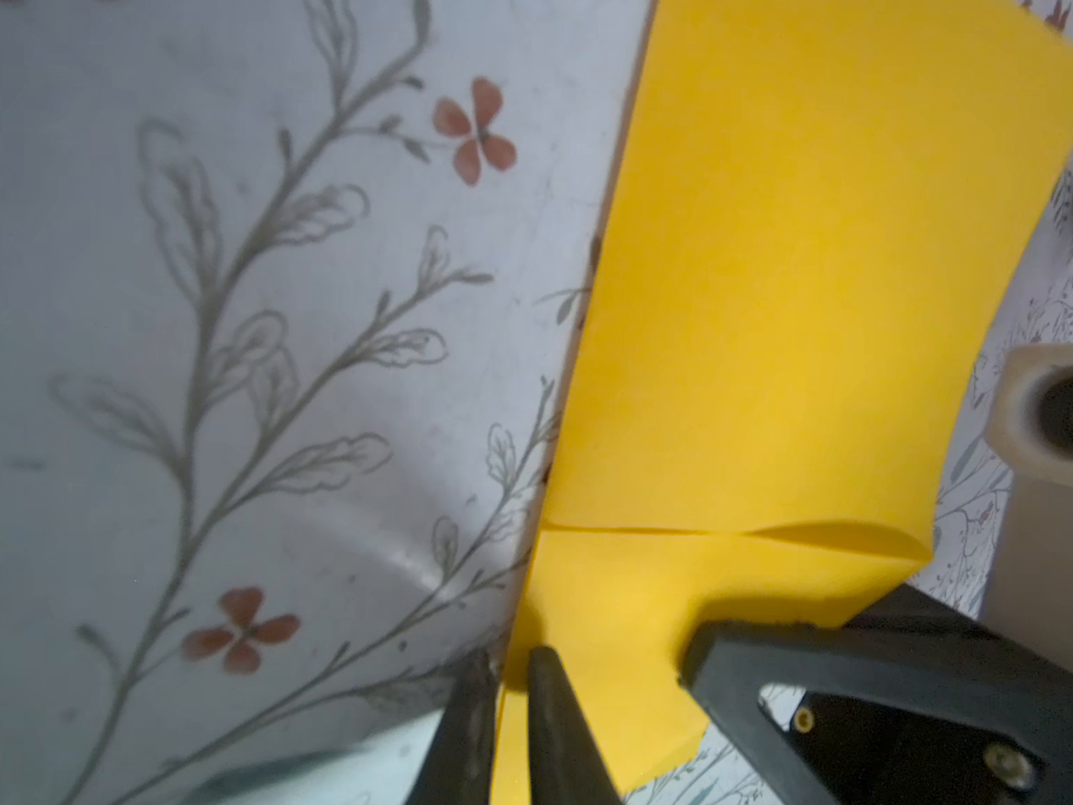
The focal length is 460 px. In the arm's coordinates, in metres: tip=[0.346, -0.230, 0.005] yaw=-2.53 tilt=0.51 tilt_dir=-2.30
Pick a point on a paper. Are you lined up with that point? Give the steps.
Paper: pixel (851, 139)
Going straight down, the gripper lands at: (500, 661)
Error right in the image ≈ 0.072 m
Error up in the image ≈ 0.095 m
Image right, in the arm's axes = (cos(yaw), sin(yaw)) = (cos(-2.53), sin(-2.53)) = (-0.819, -0.574)
Image up, in the arm's axes = (-sin(yaw), cos(yaw)) = (0.574, -0.819)
Move = error right * image right + error up * image up = 0.072 * (-0.819, -0.574) + 0.095 * (0.574, -0.819) = (-0.004, -0.119) m
Goal = tip + move = (0.346, -0.230) + (-0.004, -0.119) = (0.342, -0.349) m
Length of the move = sqrt((-0.004)^2 + (-0.119)^2) = 0.119 m
Lined up (within 0.02 m)? 0.119 >= 0.02, so no
